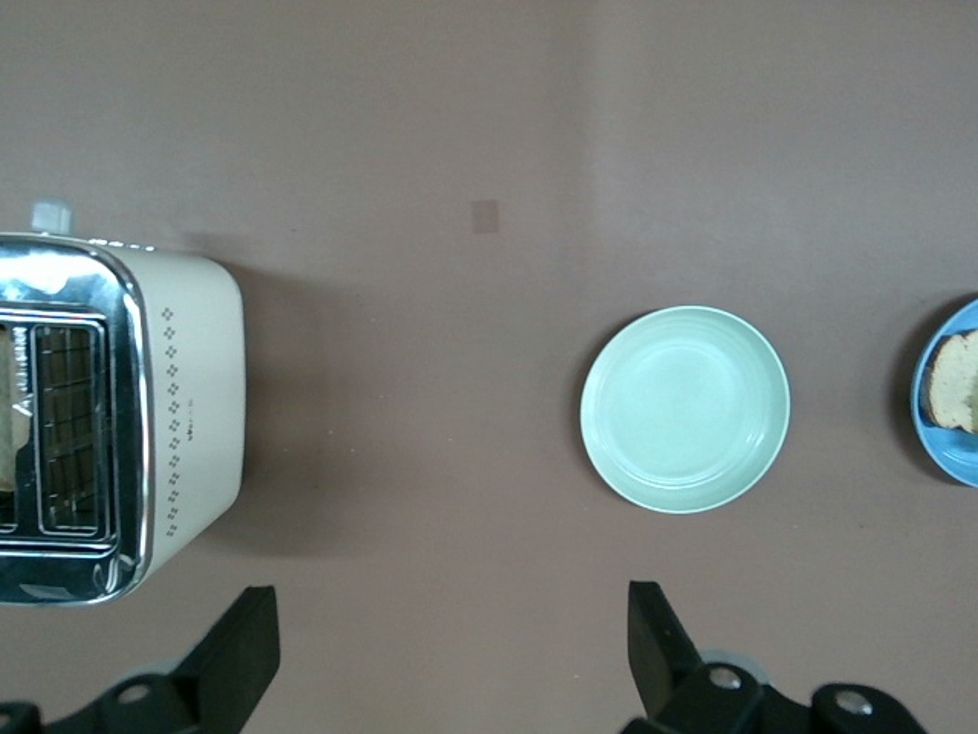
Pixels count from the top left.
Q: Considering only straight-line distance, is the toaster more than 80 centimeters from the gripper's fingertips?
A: no
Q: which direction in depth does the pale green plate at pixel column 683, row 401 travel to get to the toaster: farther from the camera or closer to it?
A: closer
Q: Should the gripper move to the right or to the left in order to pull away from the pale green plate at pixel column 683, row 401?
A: left
